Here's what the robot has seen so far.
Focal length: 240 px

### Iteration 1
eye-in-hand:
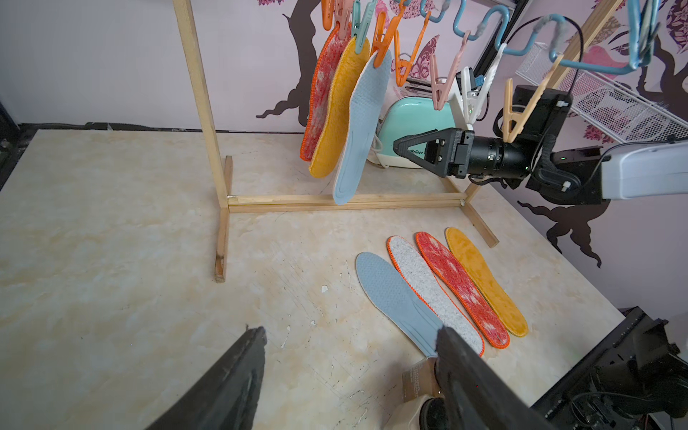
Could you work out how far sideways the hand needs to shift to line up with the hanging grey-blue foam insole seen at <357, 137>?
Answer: Right by 1.7 cm.

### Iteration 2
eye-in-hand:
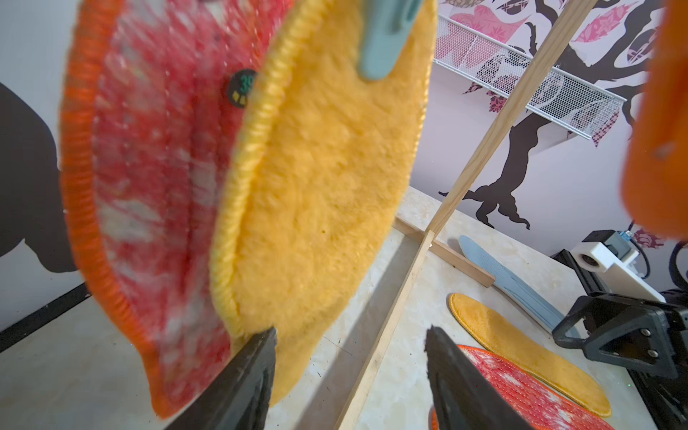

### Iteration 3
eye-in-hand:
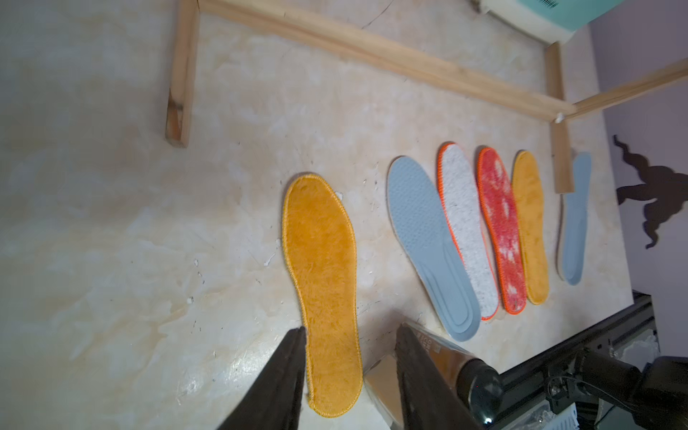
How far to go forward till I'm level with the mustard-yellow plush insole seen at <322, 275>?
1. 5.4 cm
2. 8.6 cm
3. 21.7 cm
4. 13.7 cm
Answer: 4.
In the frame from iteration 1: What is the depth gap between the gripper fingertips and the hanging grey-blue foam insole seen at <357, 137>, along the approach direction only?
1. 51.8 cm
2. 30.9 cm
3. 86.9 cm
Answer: 2.
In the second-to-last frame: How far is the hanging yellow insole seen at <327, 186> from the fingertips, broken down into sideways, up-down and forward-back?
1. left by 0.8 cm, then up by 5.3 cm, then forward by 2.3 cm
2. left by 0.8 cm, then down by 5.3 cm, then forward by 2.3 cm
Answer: 1.
